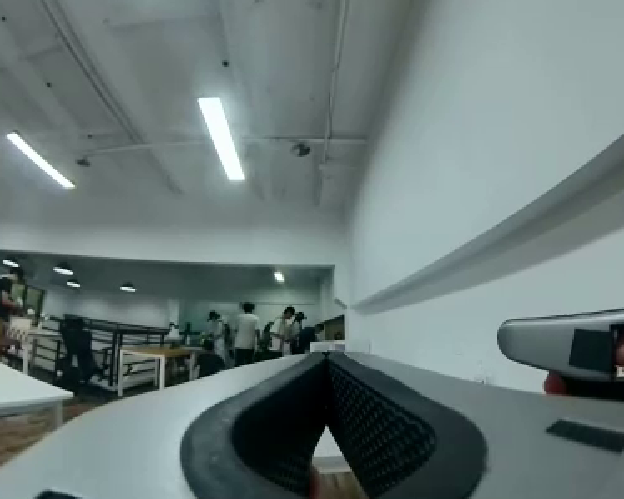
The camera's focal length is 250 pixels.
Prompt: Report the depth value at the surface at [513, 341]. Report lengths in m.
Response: About 0.128m.

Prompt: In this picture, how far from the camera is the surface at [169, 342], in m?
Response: About 4.363m.

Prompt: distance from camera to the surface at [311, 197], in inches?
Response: About 157.4in.

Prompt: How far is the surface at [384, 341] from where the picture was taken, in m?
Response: About 2.492m.

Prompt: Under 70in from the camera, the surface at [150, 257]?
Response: No.

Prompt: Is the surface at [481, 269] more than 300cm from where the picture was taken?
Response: No.

